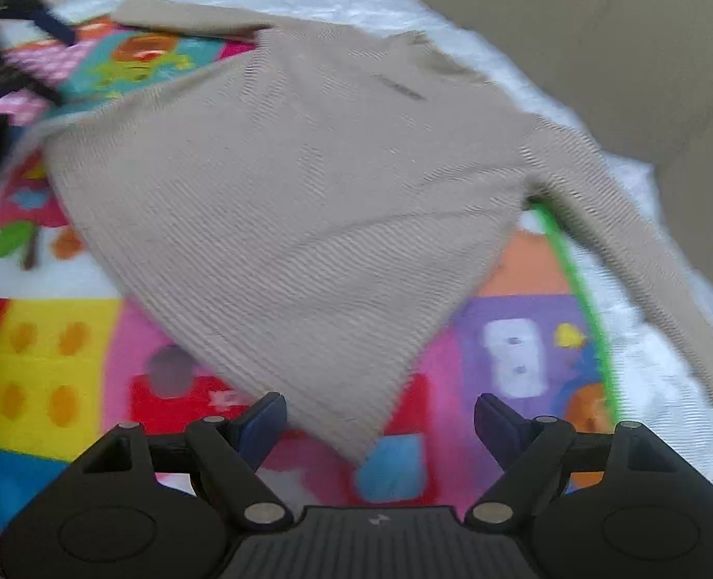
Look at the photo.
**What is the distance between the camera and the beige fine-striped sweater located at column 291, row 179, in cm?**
approximately 23.7 centimeters

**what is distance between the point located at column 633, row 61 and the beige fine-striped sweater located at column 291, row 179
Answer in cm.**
approximately 40.2 centimeters

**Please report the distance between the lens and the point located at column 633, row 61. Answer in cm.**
approximately 29.7 centimeters

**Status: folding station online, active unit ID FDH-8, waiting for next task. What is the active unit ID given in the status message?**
The active unit ID is FDH-8.

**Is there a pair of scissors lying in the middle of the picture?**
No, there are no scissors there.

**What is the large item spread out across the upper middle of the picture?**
It is a beige long-sleeved top with a fine ribbed or striped texture.

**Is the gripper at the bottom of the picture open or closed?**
The gripper is open, with a wide gap between its two fingers.

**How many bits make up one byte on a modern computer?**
One byte is made up of eight bits.

